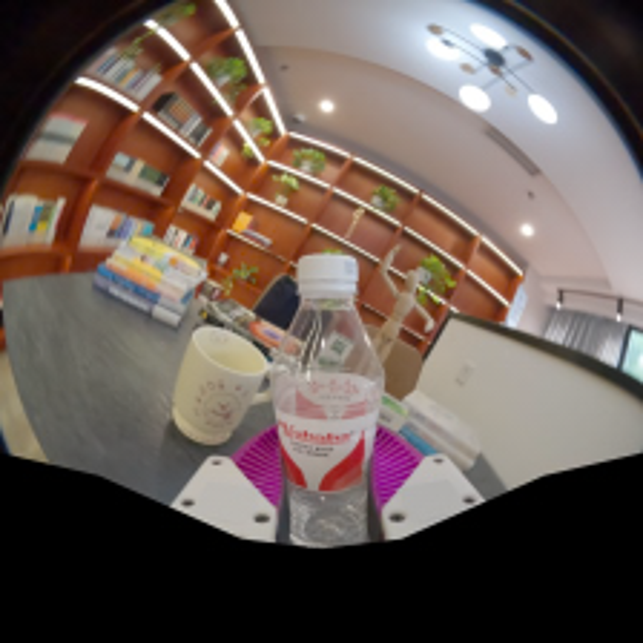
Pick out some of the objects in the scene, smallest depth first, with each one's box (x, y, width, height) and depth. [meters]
1. white mug: [172, 327, 95, 118]; 0.206 m
2. wooden mannequin figure: [373, 247, 60, 118]; 0.496 m
3. black chair: [253, 276, 46, 54]; 1.129 m
4. green potted plant: [293, 149, 31, 26]; 2.180 m
5. green potted plant: [370, 184, 29, 28]; 2.213 m
6. green potted plant: [416, 255, 40, 49]; 2.243 m
7. green potted plant: [273, 172, 26, 35]; 2.318 m
8. book: [233, 212, 20, 21]; 2.374 m
9. wooden bookshelf: [0, 0, 522, 350]; 2.406 m
10. green potted plant: [221, 261, 37, 35]; 2.469 m

